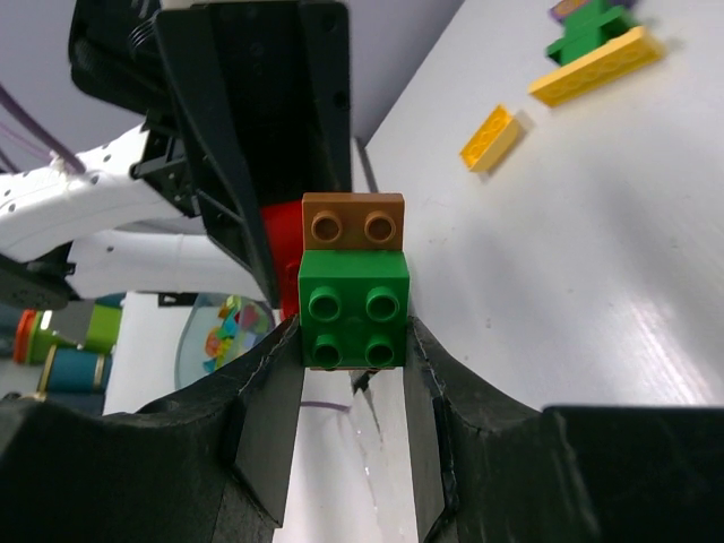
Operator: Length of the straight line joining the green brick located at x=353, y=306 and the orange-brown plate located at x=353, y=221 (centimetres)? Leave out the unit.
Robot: 2.8
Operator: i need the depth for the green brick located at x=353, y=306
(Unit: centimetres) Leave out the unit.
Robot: 13.1
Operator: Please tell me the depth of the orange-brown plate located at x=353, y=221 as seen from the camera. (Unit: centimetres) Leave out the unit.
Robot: 14.1
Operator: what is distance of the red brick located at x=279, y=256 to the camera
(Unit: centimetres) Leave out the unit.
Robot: 17.8
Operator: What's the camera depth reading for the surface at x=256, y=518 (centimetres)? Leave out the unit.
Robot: 8.5
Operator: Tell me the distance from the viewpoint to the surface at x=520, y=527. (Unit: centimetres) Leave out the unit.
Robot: 4.1
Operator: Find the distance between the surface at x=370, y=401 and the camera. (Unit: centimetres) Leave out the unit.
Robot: 52.4
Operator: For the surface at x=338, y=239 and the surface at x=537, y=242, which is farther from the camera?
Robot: surface at x=537, y=242
